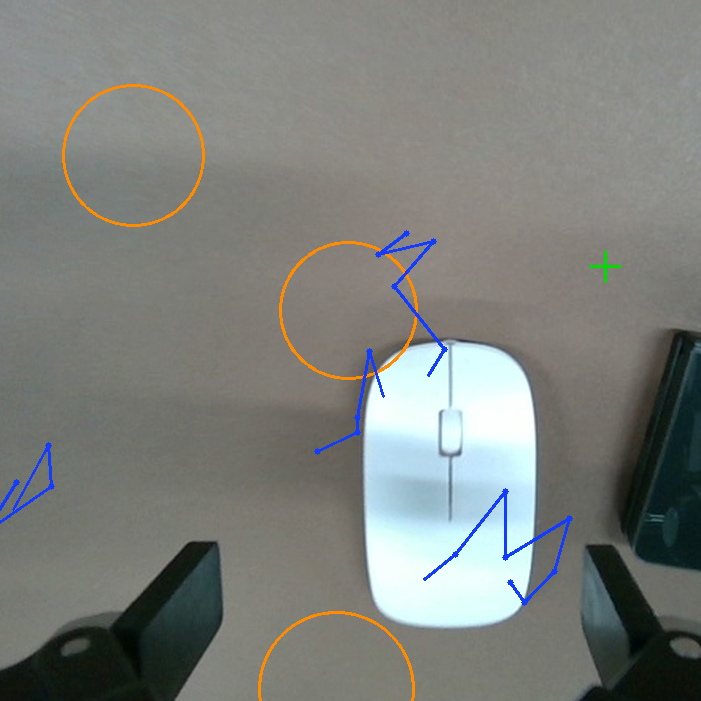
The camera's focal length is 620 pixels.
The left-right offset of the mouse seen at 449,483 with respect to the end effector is 0.013 metres right.
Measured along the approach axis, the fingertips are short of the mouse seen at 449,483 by 0.035 metres.
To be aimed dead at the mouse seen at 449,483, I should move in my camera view up.
